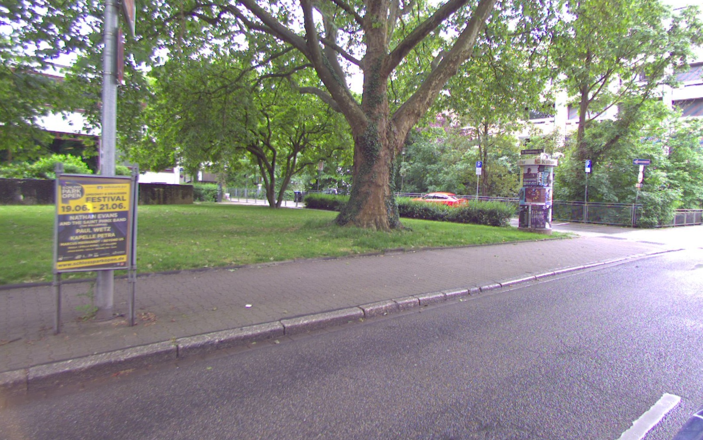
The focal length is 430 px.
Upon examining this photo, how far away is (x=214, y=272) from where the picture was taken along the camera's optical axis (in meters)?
7.21

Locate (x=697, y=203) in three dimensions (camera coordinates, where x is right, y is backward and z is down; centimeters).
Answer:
(2259, -2744, -100)

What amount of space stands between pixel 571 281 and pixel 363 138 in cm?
631

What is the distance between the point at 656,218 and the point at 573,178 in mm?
4725

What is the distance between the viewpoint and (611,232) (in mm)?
18762

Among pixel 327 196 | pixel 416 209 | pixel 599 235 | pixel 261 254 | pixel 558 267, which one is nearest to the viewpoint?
pixel 261 254

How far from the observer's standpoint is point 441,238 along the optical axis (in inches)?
472

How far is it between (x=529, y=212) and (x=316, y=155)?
48.3 feet

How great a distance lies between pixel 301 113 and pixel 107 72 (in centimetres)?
2123

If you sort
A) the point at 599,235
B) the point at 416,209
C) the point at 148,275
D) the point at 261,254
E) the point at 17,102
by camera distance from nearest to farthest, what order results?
the point at 148,275 < the point at 261,254 < the point at 17,102 < the point at 599,235 < the point at 416,209

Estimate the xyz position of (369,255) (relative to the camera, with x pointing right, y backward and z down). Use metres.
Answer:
(0.40, -9.46, 0.76)

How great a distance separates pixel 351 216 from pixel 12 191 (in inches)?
726

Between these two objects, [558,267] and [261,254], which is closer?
[261,254]

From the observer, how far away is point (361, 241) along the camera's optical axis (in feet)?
34.0

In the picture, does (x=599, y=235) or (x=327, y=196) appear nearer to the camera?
(x=599, y=235)

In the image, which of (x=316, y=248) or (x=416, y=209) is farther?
(x=416, y=209)

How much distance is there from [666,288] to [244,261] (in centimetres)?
758

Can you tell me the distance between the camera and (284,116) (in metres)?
25.3

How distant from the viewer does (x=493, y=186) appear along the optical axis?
33036mm

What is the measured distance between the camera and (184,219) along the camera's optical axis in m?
15.1

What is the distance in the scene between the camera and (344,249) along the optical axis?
9495mm

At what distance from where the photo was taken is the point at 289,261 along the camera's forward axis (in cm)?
837

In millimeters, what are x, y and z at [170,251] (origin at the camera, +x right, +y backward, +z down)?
(-3392, -8133, 558)
